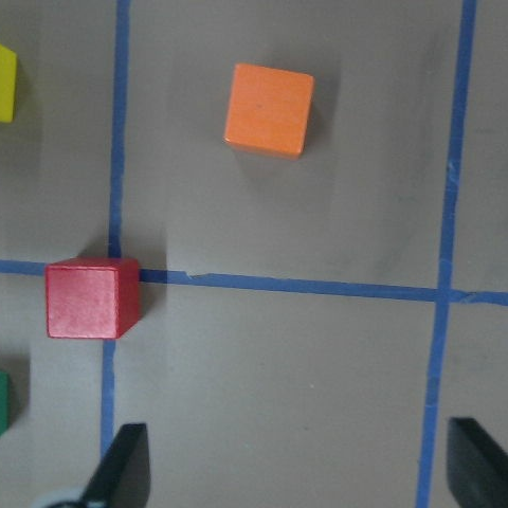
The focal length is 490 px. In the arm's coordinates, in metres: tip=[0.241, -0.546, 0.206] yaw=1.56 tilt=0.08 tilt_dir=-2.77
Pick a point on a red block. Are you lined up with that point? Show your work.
Red block: at (92, 291)
Spot straight below the gripper: (283, 320)
Error right in the picture ~ -0.123 m
Error up in the picture ~ 0.030 m
Picture right, in the arm's axes = (cos(yaw), sin(yaw)) = (cos(1.56), sin(1.56)) = (0.011, 1.000)
Picture up, in the arm's axes = (-sin(yaw), cos(yaw)) = (-1.000, 0.011)
Move = error right * picture right + error up * picture up = -0.123 * (0.011, 1.000) + 0.030 * (-1.000, 0.011) = (-0.031, -0.123) m
Goal = tip + move = (0.241, -0.546) + (-0.031, -0.123) = (0.210, -0.669) m
Distance to move = sqrt((-0.031)**2 + (-0.123)**2) = 0.127 m
Lined up (within 0.02 m)? 0.127 >= 0.02, so no
